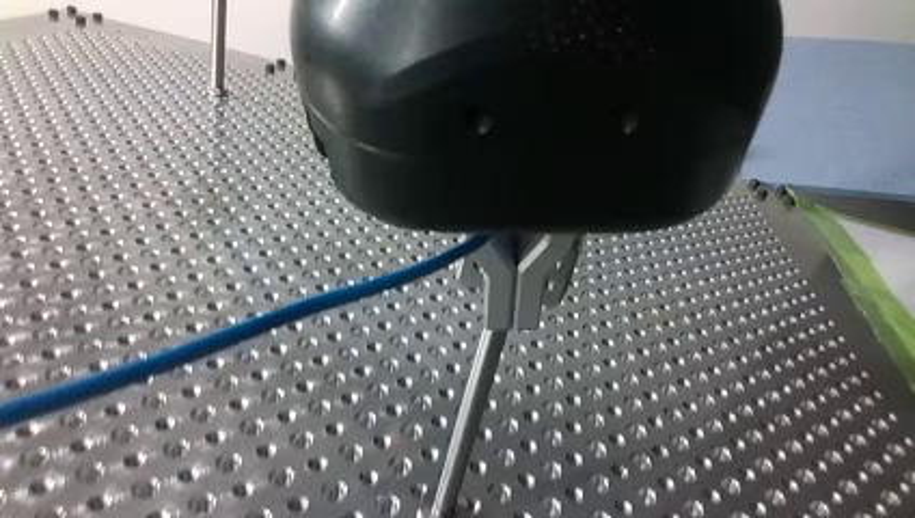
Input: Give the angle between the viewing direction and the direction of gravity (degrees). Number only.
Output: 63
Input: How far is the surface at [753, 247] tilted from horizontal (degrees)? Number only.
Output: 0
